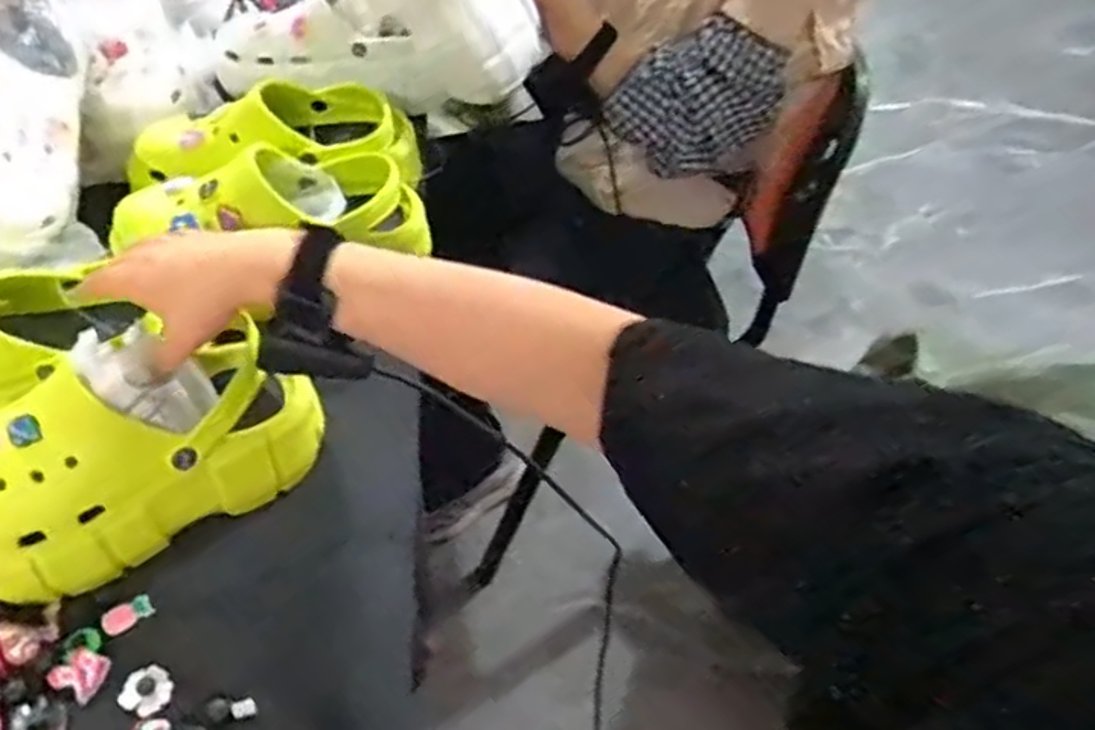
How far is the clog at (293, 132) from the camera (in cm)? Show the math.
Endpoints: (133, 142), (418, 136)
Actual span: about 25.1 cm
Span in the image = sqrt((418 - 133)^2 + (142 - 136)^2) = 285 px
Focal length: about 880 px
Depth = focal length * actual span / span in the image = 880 * 25.1 / 285 = 77.5 cm
